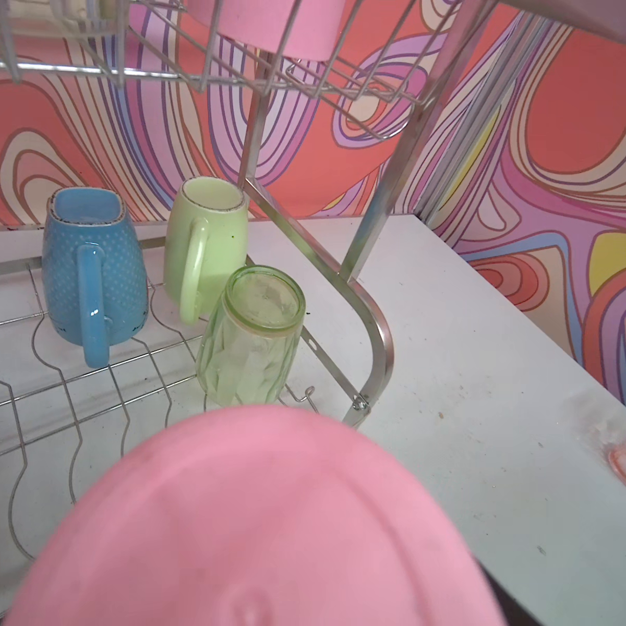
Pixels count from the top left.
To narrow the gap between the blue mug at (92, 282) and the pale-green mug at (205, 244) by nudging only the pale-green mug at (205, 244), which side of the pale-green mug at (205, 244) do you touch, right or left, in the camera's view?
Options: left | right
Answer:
right
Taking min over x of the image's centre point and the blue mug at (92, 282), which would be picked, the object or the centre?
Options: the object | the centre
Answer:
the object
